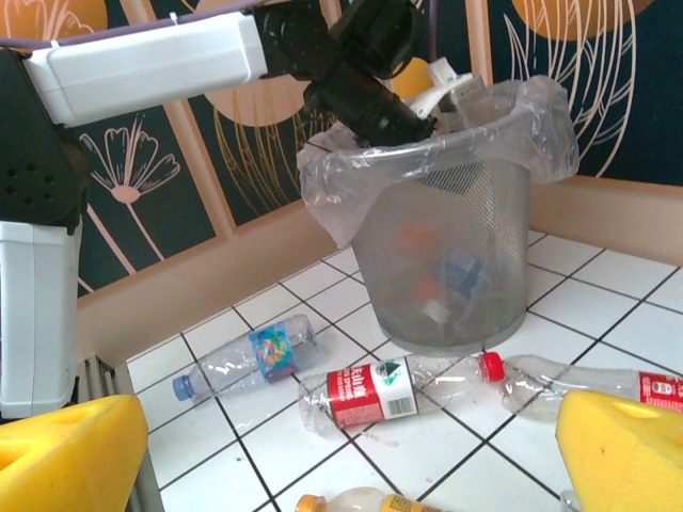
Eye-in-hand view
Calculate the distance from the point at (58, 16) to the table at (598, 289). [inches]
33.8 inches
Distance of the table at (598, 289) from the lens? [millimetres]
578 millimetres
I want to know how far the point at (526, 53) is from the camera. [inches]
24.9 inches
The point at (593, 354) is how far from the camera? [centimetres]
48.3 centimetres
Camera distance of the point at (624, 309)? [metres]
0.532 metres
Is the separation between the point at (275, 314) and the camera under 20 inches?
no
